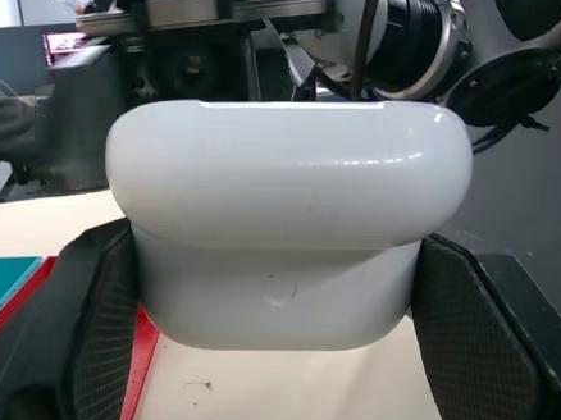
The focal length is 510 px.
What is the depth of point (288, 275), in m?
0.09
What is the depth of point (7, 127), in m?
0.91
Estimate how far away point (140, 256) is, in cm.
9.2
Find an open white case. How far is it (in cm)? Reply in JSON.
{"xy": [288, 231], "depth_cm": 7.5}
